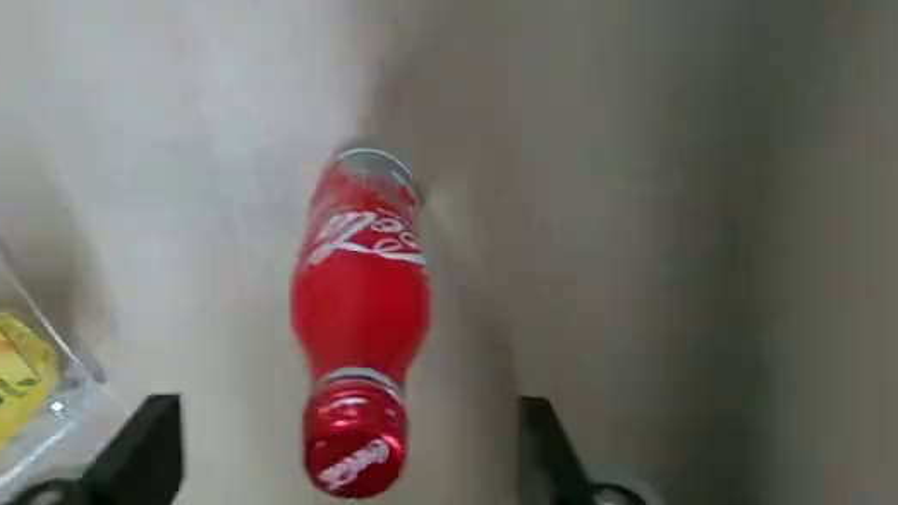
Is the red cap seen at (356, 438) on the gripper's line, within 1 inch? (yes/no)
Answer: yes
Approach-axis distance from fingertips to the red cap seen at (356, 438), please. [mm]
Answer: 16 millimeters
